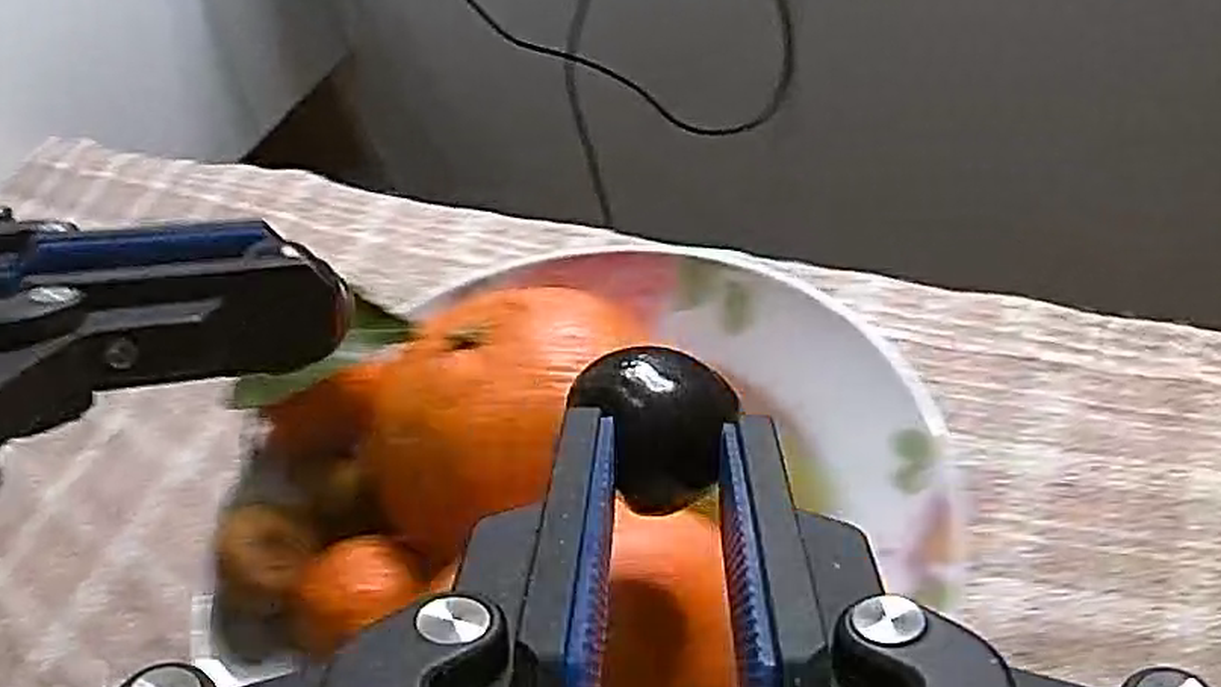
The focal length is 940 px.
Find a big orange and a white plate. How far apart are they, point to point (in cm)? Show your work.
Big orange: at (468, 407), depth ≈ 18.8 cm
White plate: at (855, 413), depth ≈ 21.0 cm
Difference across the image ≈ 8.6 cm
Depth difference = 21.0 - 18.8 = 2.2 cm
Distance = √(difference across the image² + depth difference²) = √(8.6² + 2.2²) = 8.9 cm
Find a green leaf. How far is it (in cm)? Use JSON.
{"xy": [375, 332], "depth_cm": 21.0}
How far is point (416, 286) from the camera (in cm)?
32.0
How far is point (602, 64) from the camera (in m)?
0.634
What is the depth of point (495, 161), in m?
0.761
